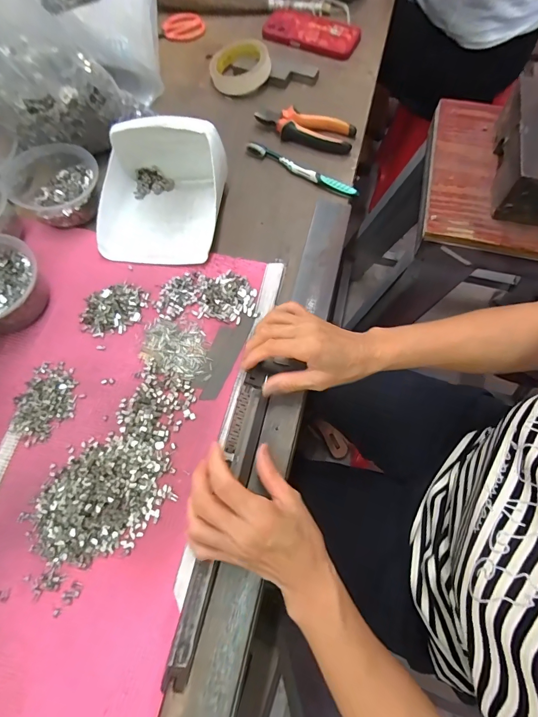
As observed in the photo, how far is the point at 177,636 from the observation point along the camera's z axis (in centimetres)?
33.2

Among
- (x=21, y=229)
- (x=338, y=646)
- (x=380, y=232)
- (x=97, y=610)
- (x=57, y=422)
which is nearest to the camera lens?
(x=338, y=646)

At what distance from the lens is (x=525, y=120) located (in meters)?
0.47

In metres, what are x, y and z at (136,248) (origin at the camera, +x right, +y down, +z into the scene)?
(-0.170, -0.145, 0.477)

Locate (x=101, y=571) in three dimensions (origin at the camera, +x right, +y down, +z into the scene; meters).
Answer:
(-0.155, 0.199, 0.358)

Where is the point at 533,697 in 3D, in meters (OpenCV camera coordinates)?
(0.145, 0.185, 0.196)

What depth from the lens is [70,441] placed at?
0.40 meters

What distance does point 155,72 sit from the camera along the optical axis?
57.7cm

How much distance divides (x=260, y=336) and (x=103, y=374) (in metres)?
0.19

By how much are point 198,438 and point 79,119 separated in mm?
445

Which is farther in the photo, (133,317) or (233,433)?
(133,317)

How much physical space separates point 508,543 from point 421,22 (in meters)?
1.06

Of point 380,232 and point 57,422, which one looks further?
point 380,232

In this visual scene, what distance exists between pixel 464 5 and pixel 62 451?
3.651ft

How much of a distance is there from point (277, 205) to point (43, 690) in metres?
0.56

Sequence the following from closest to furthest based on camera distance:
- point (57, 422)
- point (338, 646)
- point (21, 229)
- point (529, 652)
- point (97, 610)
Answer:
point (529, 652) → point (338, 646) → point (97, 610) → point (57, 422) → point (21, 229)

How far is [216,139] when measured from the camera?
446 millimetres

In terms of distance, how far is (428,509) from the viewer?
43.8 cm

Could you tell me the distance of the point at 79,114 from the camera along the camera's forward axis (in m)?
0.48

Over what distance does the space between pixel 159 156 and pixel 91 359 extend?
0.968ft

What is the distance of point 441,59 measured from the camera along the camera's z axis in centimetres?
85.6

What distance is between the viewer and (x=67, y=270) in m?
0.48

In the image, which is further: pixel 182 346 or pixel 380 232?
pixel 380 232
